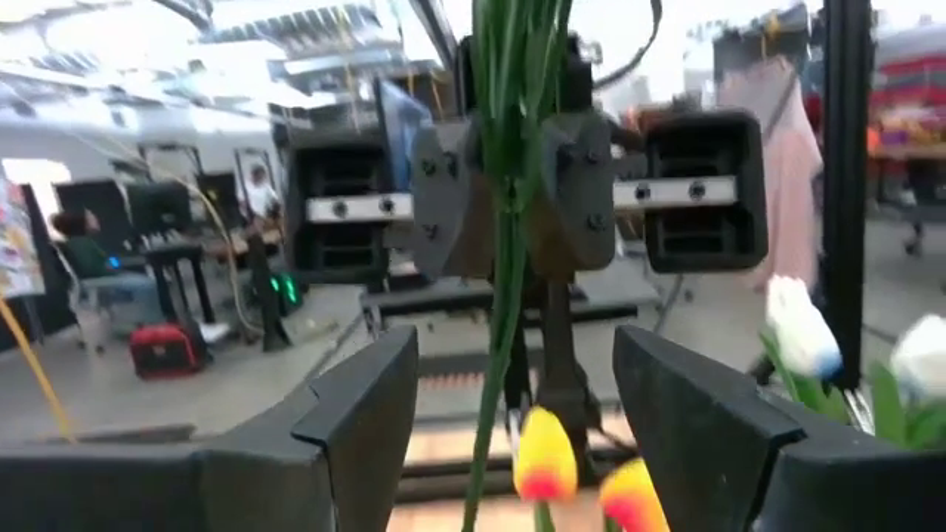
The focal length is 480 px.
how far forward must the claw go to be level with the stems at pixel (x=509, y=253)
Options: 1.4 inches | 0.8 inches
1.4 inches

